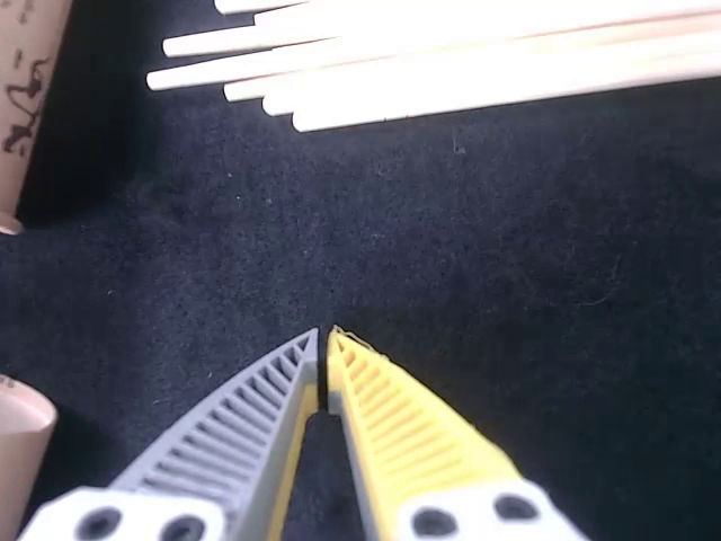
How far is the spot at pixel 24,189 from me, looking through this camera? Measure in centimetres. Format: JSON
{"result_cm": 15.4}
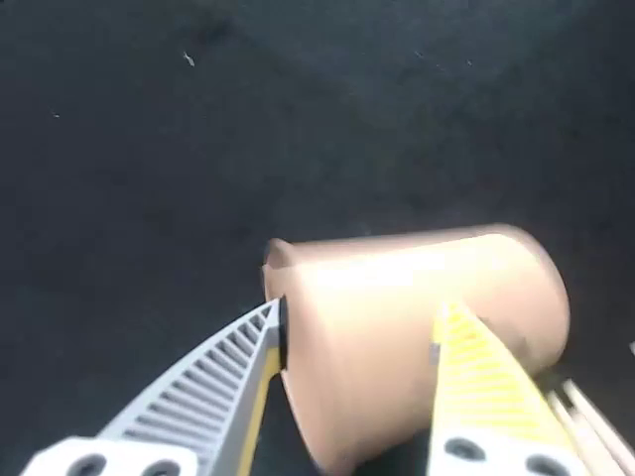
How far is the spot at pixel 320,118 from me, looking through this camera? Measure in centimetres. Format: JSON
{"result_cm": 21.0}
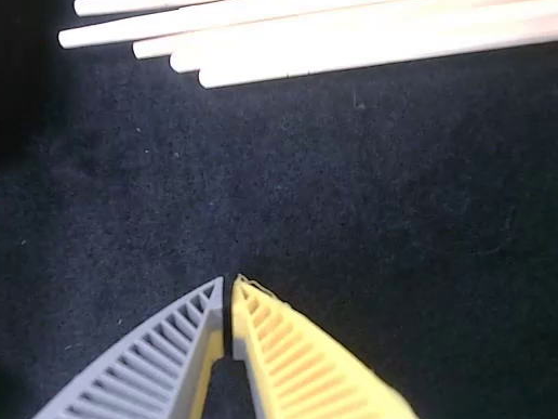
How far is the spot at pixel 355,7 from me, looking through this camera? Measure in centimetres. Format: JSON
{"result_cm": 13.7}
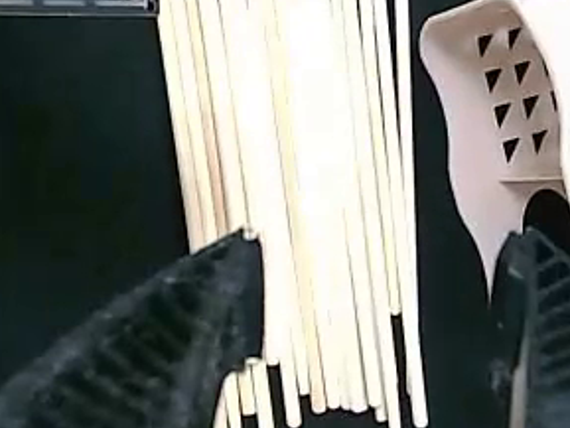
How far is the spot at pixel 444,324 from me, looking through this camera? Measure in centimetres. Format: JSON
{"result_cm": 37.1}
